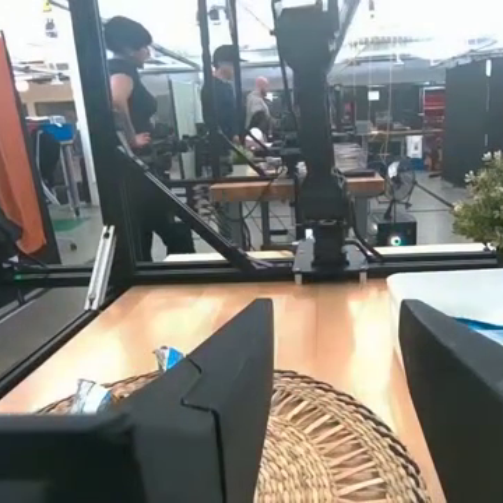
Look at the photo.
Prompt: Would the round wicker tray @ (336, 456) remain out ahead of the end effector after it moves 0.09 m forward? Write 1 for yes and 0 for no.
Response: 1

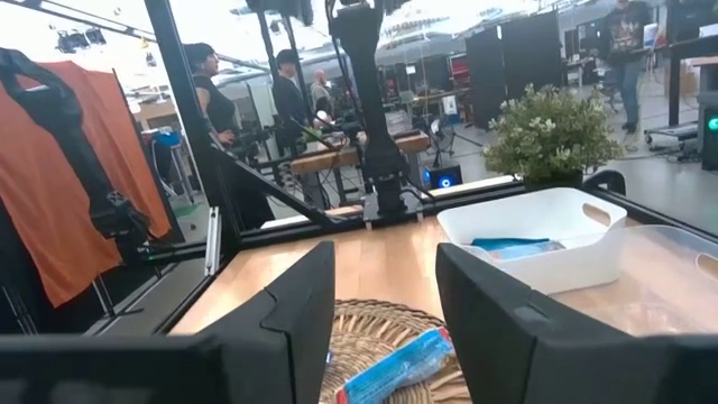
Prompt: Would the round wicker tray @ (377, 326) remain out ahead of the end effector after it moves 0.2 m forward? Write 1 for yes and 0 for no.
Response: 1

